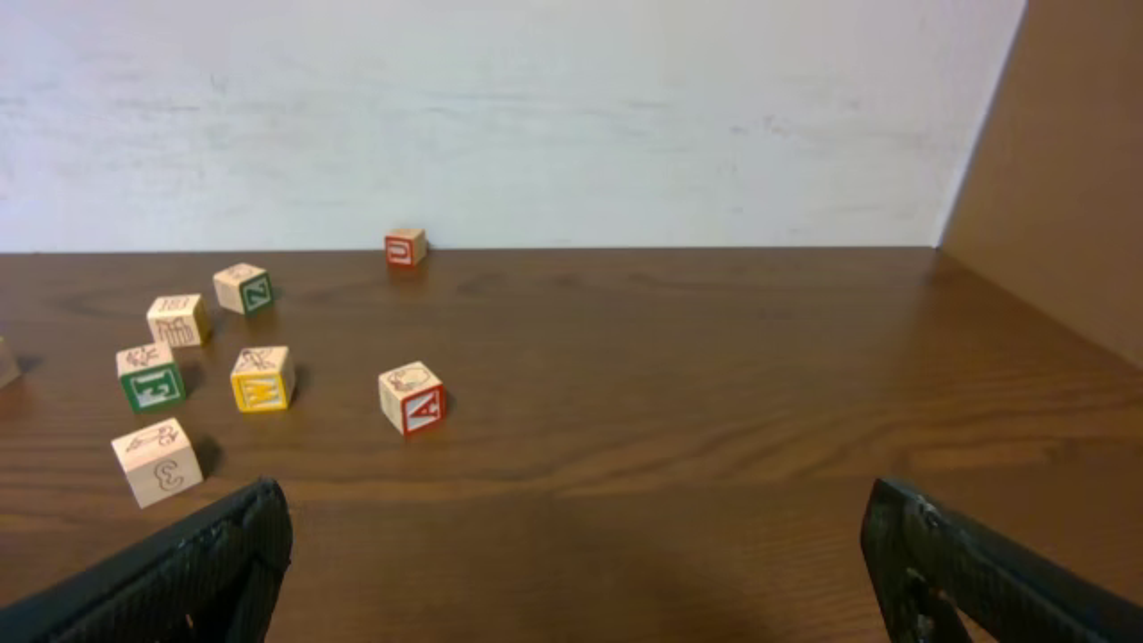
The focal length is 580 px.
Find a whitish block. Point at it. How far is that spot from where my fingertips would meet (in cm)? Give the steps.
Where the fingertips would meet: pixel (565, 532), depth ≈ 9.5 cm
Whitish block: pixel (152, 452), depth ≈ 29.5 cm
Forward = object depth - fingertip depth = 29.5 - 9.5 = 20.0 cm
Right of the fingertips ≈ -21.2 cm
Down from the fingertips ≈ 3.4 cm
Straight-line distance = √(forward² + right² + down²) = √(20.0² + (-21.2)² + 3.4²) = 29.3 cm
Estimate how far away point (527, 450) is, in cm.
35.4
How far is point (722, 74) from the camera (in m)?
0.564
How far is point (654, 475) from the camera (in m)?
0.341
